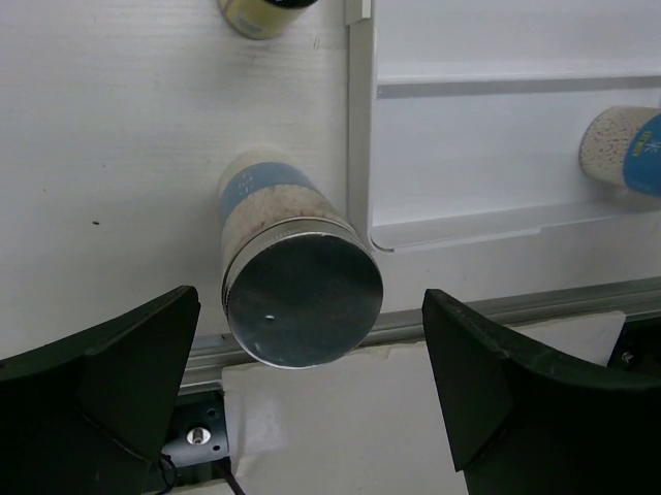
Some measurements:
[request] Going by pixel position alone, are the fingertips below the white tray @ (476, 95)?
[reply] Yes.
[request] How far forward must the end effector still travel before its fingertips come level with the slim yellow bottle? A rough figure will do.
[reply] About 11 centimetres, forward only.
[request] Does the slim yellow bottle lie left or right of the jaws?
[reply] I'd say left.
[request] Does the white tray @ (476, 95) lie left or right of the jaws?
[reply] Right, no doubt.
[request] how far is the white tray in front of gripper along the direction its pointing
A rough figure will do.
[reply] About 18 centimetres along the axis.
